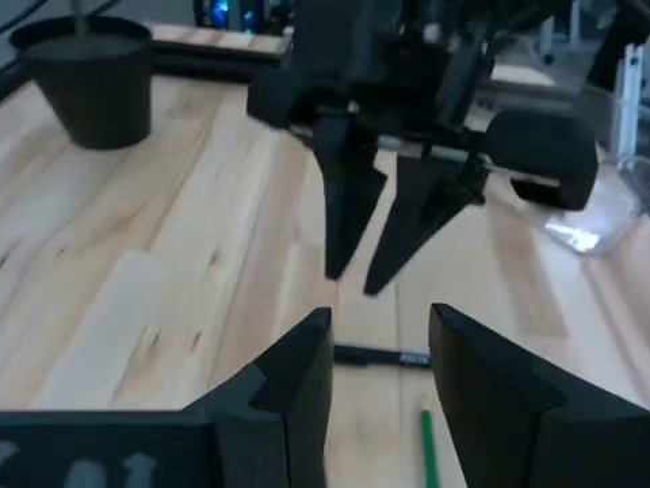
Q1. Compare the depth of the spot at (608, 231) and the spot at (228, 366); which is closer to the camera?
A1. The spot at (228, 366).

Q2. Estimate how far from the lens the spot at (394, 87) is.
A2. Around 21.4 cm.

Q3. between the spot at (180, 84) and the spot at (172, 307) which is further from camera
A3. The spot at (180, 84).

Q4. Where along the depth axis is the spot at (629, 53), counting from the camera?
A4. Around 51.7 cm.

